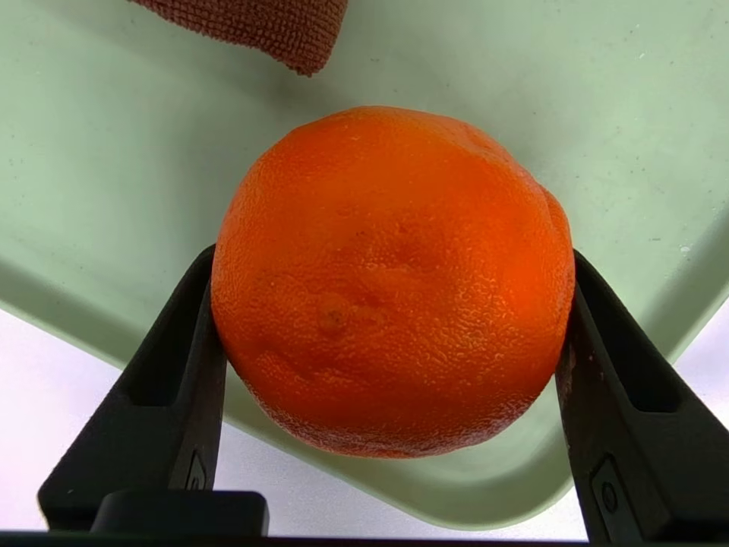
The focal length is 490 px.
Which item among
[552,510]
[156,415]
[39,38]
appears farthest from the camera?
[552,510]

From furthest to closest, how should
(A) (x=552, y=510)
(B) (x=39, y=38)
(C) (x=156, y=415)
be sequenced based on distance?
(A) (x=552, y=510)
(B) (x=39, y=38)
(C) (x=156, y=415)

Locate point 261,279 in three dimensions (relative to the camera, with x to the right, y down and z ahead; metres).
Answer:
(-0.017, 0.001, 0.081)

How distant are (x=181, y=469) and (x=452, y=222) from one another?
55 millimetres

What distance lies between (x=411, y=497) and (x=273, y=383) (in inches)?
4.16

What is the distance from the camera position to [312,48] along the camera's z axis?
100mm

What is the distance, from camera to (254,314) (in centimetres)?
8.2

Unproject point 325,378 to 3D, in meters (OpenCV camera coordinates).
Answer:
(-0.006, 0.017, 0.079)

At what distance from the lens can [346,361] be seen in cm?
7.7

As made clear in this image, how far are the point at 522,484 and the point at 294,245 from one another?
0.129 meters

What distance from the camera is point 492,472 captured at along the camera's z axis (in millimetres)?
165

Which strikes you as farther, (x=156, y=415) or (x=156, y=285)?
(x=156, y=285)

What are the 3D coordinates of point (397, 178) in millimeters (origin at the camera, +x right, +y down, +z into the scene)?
(5, -15, 79)

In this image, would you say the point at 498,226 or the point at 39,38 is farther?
the point at 39,38

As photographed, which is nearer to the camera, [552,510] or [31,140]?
[31,140]

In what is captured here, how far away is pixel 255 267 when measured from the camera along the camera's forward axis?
82 millimetres

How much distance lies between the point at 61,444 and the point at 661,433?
17.7 cm

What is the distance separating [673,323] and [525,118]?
7.4cm

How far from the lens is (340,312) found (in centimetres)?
7.7

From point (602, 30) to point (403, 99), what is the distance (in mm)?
53

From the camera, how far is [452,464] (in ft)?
0.539

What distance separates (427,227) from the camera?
77mm

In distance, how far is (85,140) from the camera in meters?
0.136
